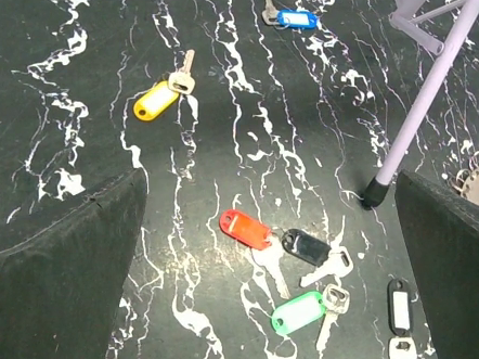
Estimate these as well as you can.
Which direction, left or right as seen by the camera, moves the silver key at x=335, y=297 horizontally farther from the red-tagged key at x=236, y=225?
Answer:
Right
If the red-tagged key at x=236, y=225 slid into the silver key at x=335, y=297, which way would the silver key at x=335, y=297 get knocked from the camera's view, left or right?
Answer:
Right
